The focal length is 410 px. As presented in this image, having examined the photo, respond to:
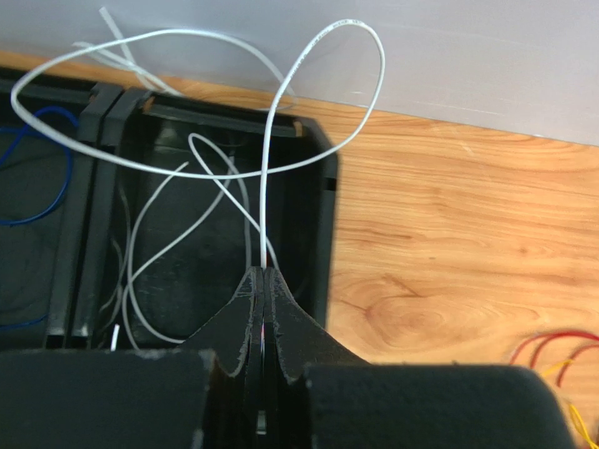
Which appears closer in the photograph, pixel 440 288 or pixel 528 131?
pixel 440 288

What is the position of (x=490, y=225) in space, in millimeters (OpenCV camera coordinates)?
(151, 1, 336)

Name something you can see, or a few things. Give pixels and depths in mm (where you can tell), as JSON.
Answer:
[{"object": "thin white cable", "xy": [262, 199]}, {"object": "black bin", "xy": [311, 187], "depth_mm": 231}]

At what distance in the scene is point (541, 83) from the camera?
263 mm

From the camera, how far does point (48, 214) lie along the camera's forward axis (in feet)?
0.795

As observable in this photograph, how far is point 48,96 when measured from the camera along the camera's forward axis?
0.210 m

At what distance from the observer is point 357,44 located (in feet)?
0.748

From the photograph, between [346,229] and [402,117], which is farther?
[402,117]

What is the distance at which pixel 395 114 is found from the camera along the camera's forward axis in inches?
12.62

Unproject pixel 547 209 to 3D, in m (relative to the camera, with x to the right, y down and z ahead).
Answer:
(0.205, -0.012, 0.353)

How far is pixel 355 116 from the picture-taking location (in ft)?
1.020

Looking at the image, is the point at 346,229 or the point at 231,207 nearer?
the point at 231,207

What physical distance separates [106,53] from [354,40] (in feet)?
0.494

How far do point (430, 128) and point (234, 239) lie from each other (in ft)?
0.588

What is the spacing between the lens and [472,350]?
0.322 m

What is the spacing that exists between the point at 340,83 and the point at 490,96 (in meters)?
0.103

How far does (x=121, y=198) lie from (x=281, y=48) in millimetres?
125

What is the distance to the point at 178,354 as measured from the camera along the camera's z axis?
3.2 centimetres
